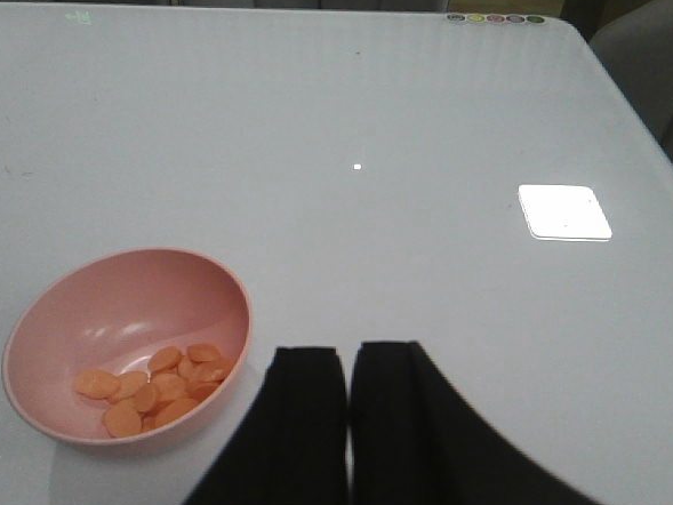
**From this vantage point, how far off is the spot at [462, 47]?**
0.723 m

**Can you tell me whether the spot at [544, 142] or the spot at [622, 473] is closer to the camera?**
the spot at [622, 473]

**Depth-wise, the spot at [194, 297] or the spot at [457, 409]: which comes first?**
the spot at [457, 409]

